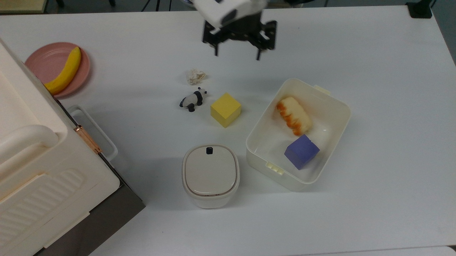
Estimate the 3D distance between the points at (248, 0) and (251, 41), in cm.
13.9
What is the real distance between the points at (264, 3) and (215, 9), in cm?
9.0
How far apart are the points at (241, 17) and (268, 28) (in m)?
0.086
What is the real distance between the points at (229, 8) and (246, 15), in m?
0.058
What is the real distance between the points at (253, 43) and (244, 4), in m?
0.142
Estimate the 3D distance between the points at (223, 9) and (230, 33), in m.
0.117
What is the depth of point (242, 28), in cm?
57.3
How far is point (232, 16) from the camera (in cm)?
51.6
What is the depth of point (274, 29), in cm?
61.2
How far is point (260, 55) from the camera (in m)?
0.691
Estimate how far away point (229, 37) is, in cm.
63.0
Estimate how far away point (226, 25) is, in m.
0.585
